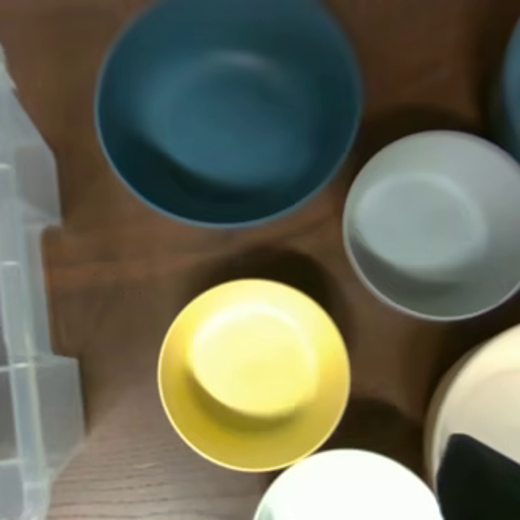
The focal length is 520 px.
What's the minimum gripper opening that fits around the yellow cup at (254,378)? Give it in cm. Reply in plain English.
Measured across, the yellow cup at (254,378) comes to 12.2cm.
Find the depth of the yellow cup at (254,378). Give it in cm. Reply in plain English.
The z-distance from the camera to the yellow cup at (254,378) is 36.6cm.
